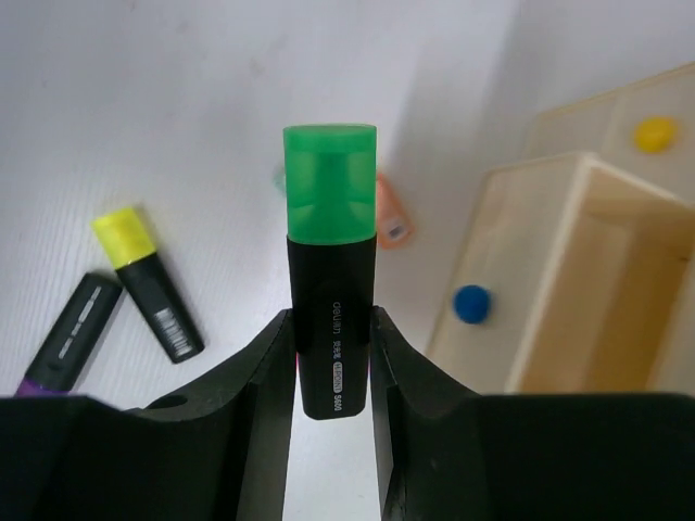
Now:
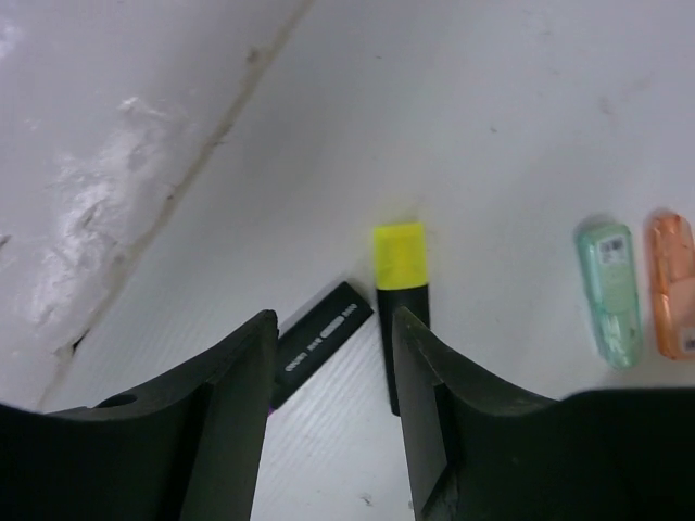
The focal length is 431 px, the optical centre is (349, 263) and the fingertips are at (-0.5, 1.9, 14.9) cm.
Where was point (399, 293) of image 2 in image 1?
[134, 267]
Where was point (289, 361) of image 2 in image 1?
[60, 349]
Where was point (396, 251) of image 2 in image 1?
[117, 234]
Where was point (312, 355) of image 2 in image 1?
[77, 339]
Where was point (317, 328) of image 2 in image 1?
[76, 315]
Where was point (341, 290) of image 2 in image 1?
[85, 279]
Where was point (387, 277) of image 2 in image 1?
[117, 256]
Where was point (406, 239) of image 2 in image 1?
[121, 222]
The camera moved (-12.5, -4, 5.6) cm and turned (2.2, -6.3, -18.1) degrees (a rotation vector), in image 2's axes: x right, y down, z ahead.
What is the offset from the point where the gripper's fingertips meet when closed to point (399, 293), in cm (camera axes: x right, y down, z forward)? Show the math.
In image 1: (134, 267)
Lens distortion: small
With the camera's turn undone = (134, 267) rotated by (-2.2, 6.3, 18.1) degrees = (196, 226)
Shift in x = 196 - 399 = -203 px
Pixels from centre = 196 - 349 = -153 px
Depth = (focal length * move right - pixels from centre * move ahead) / shift = (431 * (-12.5) - (-153) * 5.6) / (-203) = (-5387.5 - (-856.8)) / (-203) = -4530.7 / (-203) = 22.3 cm
Right of the camera = (x - centre x) * depth / focal length = (399 - 349) * 22.3 / 431 = 2.6 cm
Down from the camera = (y - centre y) * depth / focal length = (293 - 263) * 22.3 / 431 = 1.6 cm
Offset = (right, down, depth) - fingertips = (2.6, 1.6, 22.3) - (-0.5, 1.9, 14.9) = (3.1, -0.3, 7.4) cm
Between the fingers? no
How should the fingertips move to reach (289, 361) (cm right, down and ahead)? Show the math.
In image 1: (60, 349)
Lens distortion: small
With the camera's turn undone = (60, 349) rotated by (-2.2, 6.3, 18.1) degrees = (109, 278)
Shift in x = 109 - 289 = -180 px
Pixels from centre = 109 - 349 = -240 px
Depth = (focal length * move right - pixels from centre * move ahead) / shift = (431 * (-12.5) - (-240) * 5.6) / (-180) = (-5387.5 - (-1344)) / (-180) = -4043.5 / (-180) = 22.5 cm
Right of the camera = (x - centre x) * depth / focal length = (289 - 349) * 22.5 / 431 = -3.1 cm
Down from the camera = (y - centre y) * depth / focal length = (361 - 263) * 22.5 / 431 = 5.1 cm
Offset = (right, down, depth) - fingertips = (-3.1, 5.1, 22.5) - (-0.5, 1.9, 14.9) = (-2.6, 3.2, 7.6) cm
Between the fingers? no
